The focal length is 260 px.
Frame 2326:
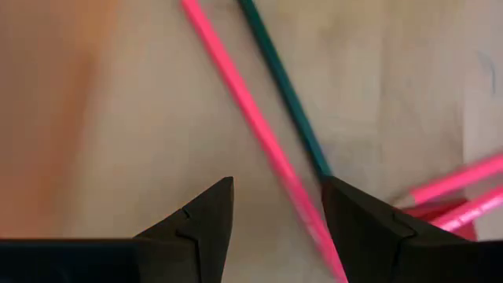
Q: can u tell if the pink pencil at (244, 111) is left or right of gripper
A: Left, judging by the image.
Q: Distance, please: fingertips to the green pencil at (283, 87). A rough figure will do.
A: Roughly 0.05 m.
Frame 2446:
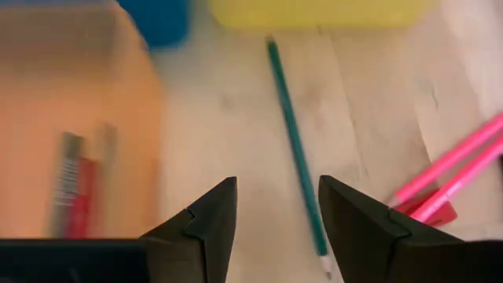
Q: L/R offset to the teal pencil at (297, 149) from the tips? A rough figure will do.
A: For the teal pencil at (297, 149): 0.02 m to the right.
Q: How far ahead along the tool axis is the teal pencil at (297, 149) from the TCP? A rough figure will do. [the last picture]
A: Approximately 0.07 m.
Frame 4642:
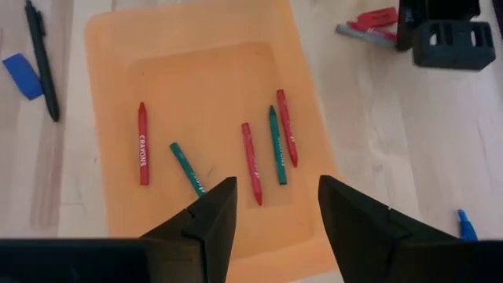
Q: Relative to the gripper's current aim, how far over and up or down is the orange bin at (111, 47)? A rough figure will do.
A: Adjust 0.17 m to the left and 0.06 m up.
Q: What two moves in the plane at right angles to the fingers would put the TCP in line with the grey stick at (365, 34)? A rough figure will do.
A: 0.13 m to the right and 0.07 m up should do it.
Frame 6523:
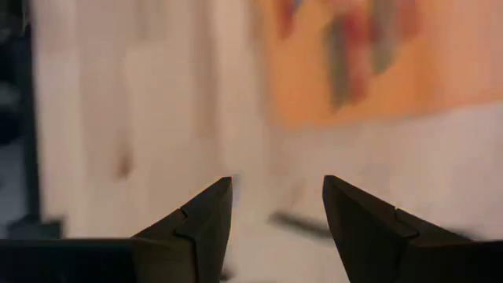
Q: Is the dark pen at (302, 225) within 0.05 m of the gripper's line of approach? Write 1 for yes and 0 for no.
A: 0
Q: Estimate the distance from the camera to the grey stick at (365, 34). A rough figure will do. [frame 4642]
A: Somewhere near 0.32 m.
